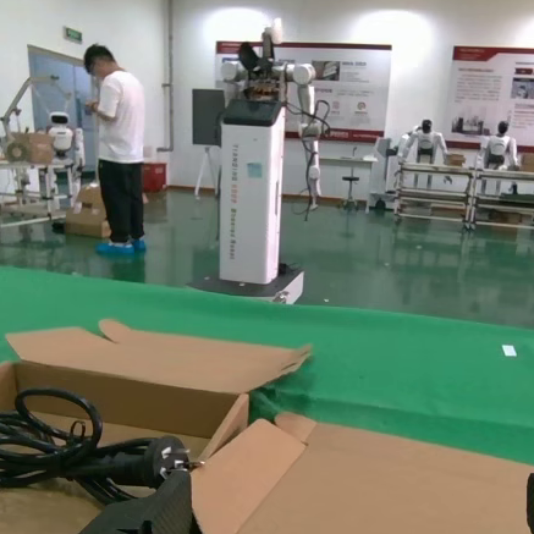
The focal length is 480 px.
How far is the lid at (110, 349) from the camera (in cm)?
54.5
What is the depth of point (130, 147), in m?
3.821
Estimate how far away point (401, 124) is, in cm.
631.7
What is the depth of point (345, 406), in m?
0.536
